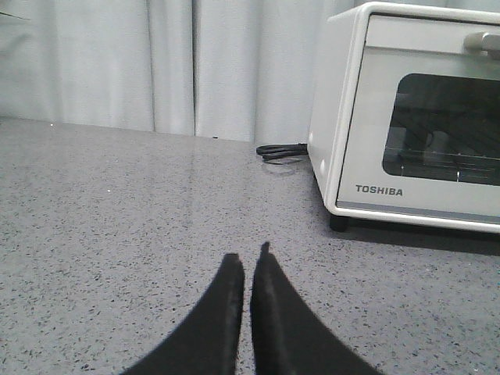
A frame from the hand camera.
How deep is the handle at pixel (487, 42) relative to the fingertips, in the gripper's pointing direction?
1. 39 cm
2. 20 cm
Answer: 2
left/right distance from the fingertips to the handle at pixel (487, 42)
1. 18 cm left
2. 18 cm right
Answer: 2
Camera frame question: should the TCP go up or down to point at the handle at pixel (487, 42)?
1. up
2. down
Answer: 1
